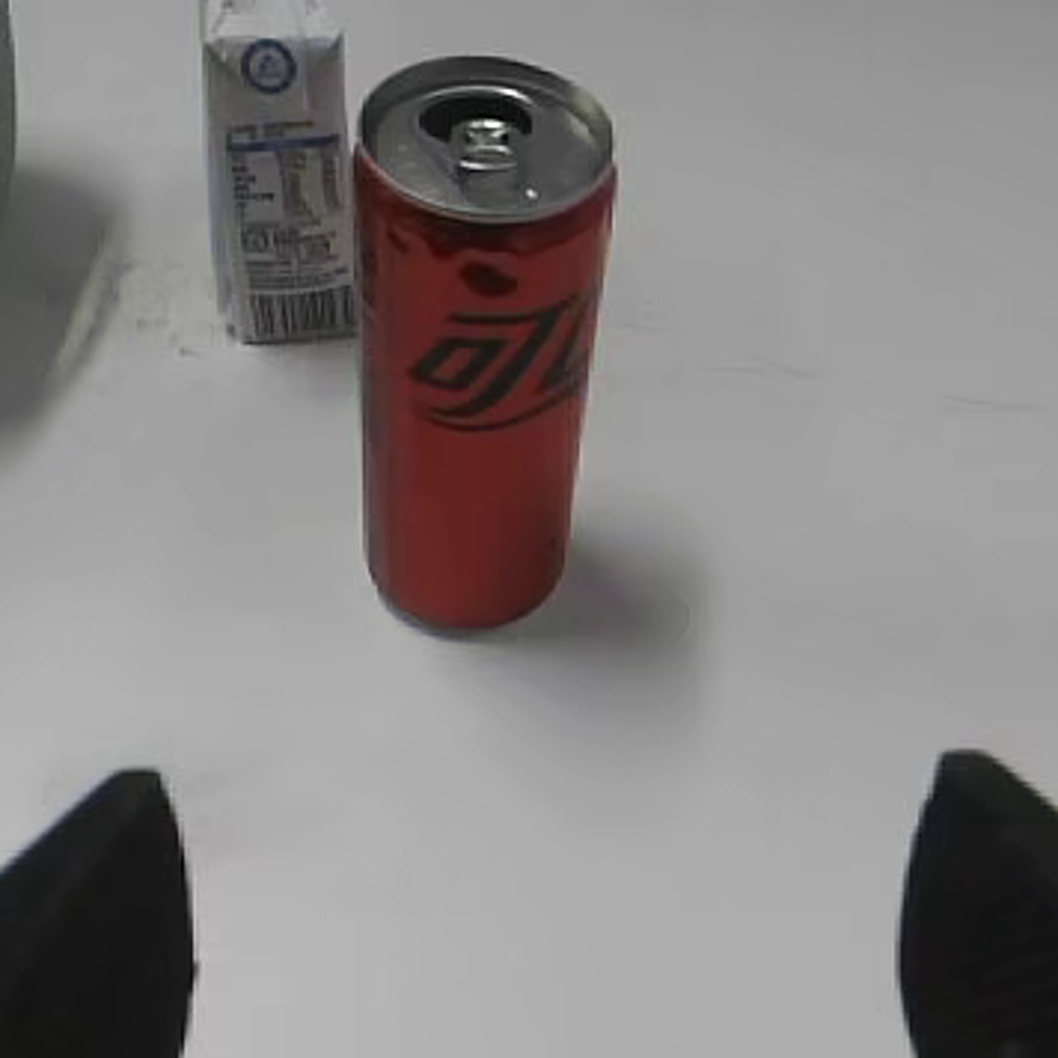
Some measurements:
1. open gripper how much for the cola @ x=482, y=337 in inches?
The cola @ x=482, y=337: about 2.0 inches.
